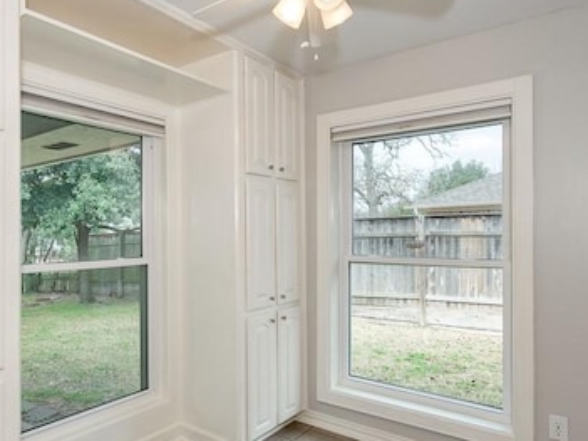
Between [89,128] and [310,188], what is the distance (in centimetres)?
142

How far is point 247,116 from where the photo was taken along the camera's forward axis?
8.48 ft

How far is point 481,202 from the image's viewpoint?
8.43 ft

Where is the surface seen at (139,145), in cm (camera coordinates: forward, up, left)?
(266, 45, 94)

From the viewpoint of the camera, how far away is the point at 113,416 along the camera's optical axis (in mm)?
2392

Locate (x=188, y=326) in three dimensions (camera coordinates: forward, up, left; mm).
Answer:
(2727, -670, 671)

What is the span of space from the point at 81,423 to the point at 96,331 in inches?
19.0

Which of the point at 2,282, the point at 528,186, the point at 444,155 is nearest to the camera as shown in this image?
the point at 2,282

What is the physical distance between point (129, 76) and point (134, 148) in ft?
1.59

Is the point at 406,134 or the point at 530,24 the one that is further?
the point at 406,134

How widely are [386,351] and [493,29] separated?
6.48ft

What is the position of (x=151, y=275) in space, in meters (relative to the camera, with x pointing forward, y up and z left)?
(2.69, -0.35, 0.89)

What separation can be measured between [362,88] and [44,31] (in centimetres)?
181

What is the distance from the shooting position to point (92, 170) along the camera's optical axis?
2.41 m

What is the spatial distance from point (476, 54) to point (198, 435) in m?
2.73

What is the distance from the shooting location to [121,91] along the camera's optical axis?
244cm

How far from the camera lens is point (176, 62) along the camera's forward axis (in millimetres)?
2747

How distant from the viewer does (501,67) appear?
240cm

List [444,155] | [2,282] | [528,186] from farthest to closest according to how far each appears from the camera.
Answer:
[444,155] > [528,186] > [2,282]

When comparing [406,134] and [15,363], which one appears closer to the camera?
[15,363]

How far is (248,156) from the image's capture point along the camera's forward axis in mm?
2576

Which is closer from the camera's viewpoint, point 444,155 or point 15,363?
point 15,363

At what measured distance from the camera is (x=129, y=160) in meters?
2.60
